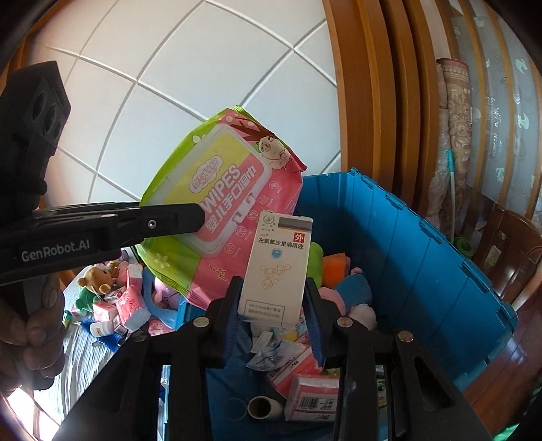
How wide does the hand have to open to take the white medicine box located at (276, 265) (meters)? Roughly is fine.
0.03 meters

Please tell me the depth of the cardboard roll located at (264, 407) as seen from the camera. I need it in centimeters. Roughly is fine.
27 centimeters

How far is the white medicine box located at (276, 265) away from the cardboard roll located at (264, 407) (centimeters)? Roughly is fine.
34 centimeters

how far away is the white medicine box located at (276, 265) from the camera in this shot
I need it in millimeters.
106 millimeters

